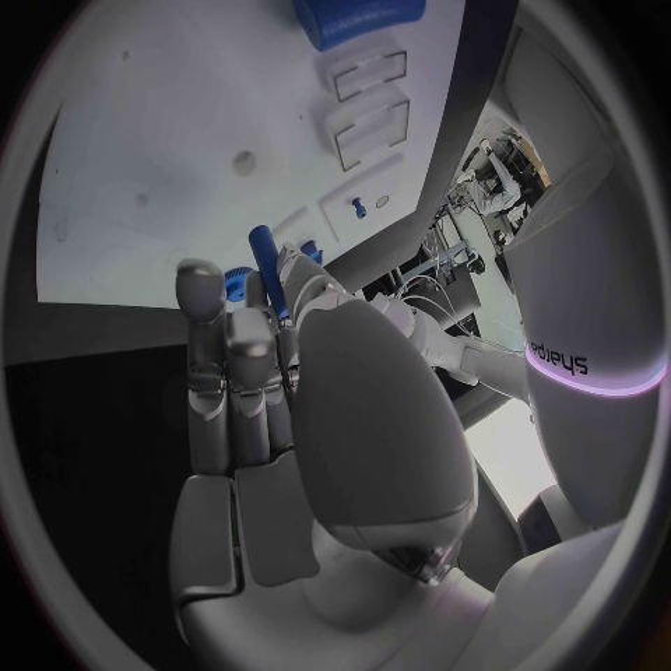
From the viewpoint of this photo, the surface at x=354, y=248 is 35.9 cm away.
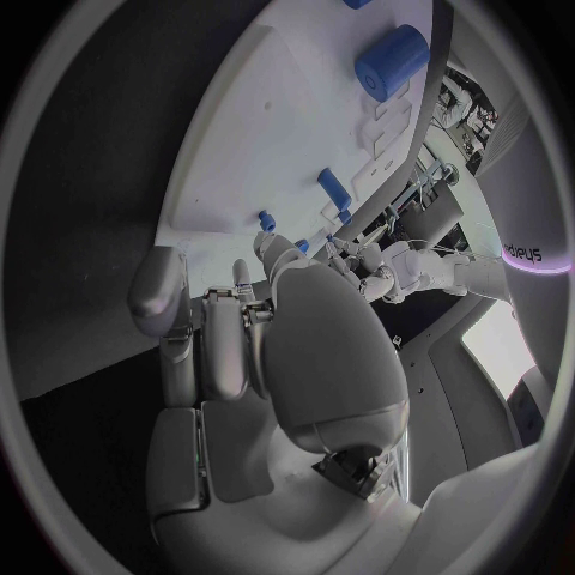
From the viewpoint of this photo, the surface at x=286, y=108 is 7.3 cm away.
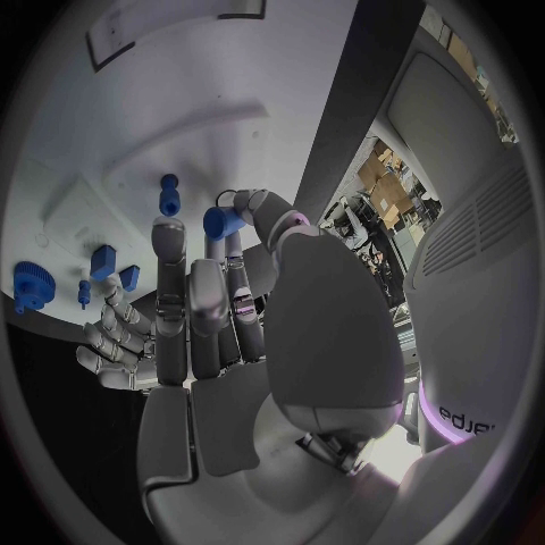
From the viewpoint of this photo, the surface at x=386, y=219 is 164.0 cm away.
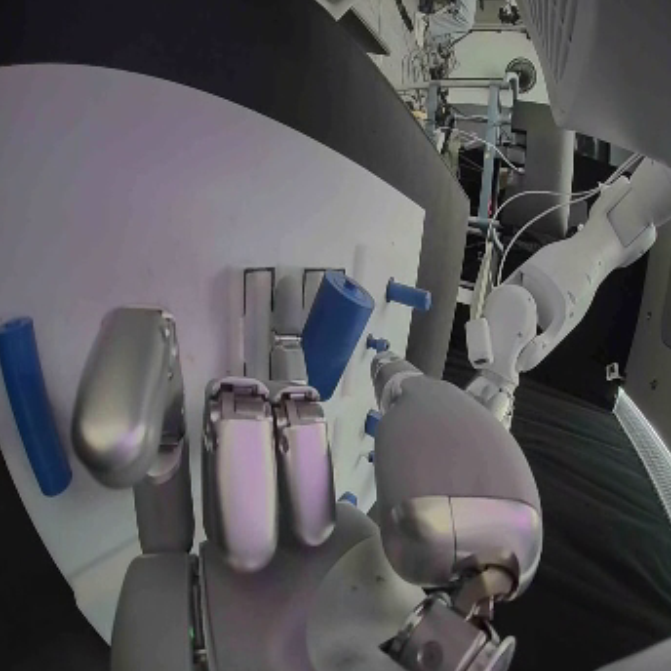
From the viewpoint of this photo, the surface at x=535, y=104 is 94.9 cm away.
